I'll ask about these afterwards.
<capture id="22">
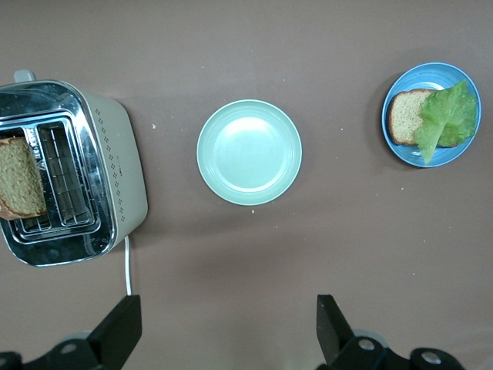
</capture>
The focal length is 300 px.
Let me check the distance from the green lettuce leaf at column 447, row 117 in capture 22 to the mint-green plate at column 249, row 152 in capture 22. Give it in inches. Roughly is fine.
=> around 15 inches
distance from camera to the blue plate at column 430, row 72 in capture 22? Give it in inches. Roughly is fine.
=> around 23 inches
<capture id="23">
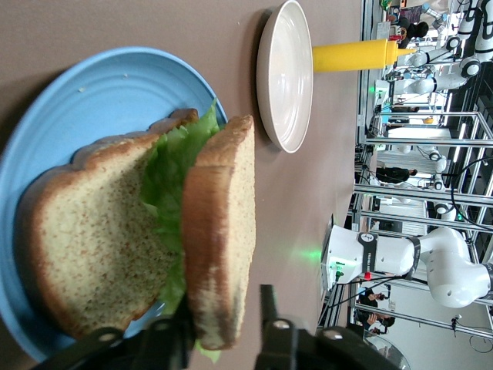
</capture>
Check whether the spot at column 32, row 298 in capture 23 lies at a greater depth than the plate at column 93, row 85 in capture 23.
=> no
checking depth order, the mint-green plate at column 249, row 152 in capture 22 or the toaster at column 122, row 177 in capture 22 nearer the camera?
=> the toaster
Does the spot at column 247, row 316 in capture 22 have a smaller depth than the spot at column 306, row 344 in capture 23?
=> no
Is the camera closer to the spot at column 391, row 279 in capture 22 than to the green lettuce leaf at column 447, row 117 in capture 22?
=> no
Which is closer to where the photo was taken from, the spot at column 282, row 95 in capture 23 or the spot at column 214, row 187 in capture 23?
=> the spot at column 214, row 187 in capture 23
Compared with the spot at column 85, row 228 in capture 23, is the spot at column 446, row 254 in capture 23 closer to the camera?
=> no
